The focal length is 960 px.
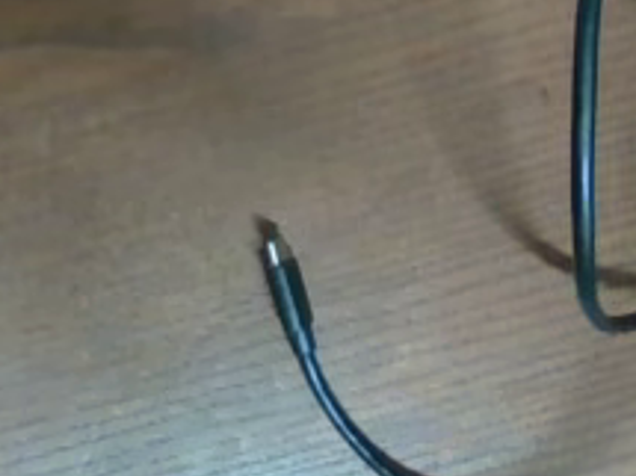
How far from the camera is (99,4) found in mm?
256

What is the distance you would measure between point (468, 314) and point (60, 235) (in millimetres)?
114

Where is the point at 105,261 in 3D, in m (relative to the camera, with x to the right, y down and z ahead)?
(-0.058, 0.006, 0.254)

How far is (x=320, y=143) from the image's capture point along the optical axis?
267 mm

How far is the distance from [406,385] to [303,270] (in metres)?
0.04

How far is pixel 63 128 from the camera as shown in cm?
25.3

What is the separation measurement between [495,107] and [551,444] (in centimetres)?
9.4

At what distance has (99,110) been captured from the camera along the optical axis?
10.04 inches

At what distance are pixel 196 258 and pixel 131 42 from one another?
61 mm

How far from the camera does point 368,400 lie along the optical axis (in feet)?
0.87

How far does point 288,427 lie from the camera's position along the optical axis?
0.858 ft

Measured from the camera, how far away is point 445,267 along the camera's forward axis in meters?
0.27

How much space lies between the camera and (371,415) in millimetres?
266

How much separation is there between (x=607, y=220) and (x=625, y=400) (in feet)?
0.17

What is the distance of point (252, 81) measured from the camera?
0.26 meters

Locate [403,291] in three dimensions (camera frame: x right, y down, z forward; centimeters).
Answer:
(2.2, 1.5, 27.0)

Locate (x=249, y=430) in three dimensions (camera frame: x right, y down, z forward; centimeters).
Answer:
(-1.9, 5.2, 25.9)

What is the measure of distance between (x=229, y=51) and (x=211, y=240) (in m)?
0.05
